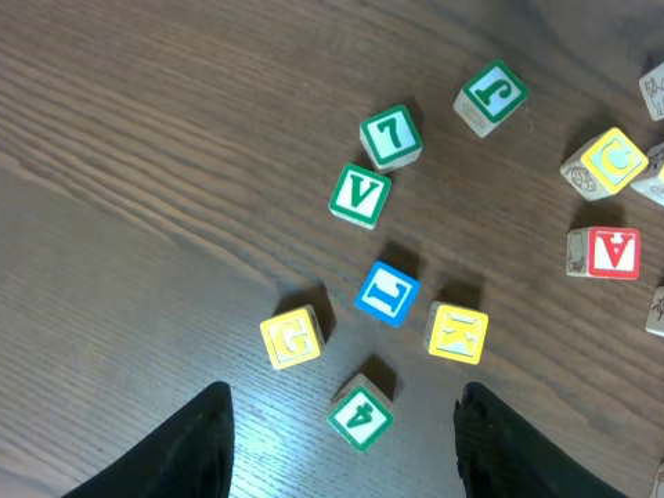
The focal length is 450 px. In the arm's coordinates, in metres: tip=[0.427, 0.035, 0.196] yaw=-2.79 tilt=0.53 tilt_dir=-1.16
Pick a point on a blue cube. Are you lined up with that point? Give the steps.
Blue cube: at (388, 292)
Spot straight below the gripper: (349, 322)
Offset right in the image ≈ 0.022 m
Offset up in the image ≈ 0.021 m
Image right, in the arm's axes = (cos(yaw), sin(yaw)) = (cos(-2.79), sin(-2.79)) = (-0.939, -0.344)
Image up, in the arm's axes = (-sin(yaw), cos(yaw)) = (0.344, -0.939)
Move = offset right * image right + offset up * image up = 0.022 * (-0.939, -0.344) + 0.021 * (0.344, -0.939) = (-0.013, -0.027) m
Target = tip + move = (0.427, 0.035) + (-0.013, -0.027) = (0.414, 0.008) m
Distance to move = sqrt((-0.013)^2 + (-0.027)^2) = 0.030 m
Lined up (within 0.02 m)? 0.030 >= 0.02, so no
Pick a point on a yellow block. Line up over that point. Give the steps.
Yellow block: at (292, 336)
Spot straight below the gripper: (349, 322)
Offset right in the image ≈ -0.033 m
Offset up in the image ≈ -0.007 m
Image right, in the arm's axes = (cos(yaw), sin(yaw)) = (cos(-2.79), sin(-2.79)) = (-0.939, -0.344)
Image up, in the arm's axes = (-sin(yaw), cos(yaw)) = (0.344, -0.939)
Move = offset right * image right + offset up * image up = -0.033 * (-0.939, -0.344) + (-0.007) * (0.344, -0.939) = (0.029, 0.018) m
Target = tip + move = (0.427, 0.035) + (0.029, 0.018) = (0.456, 0.053) m
Distance to move = sqrt(0.029^2 + 0.018^2) = 0.034 m
Lined up already (within 0.02 m)? 0.034 >= 0.02, so no
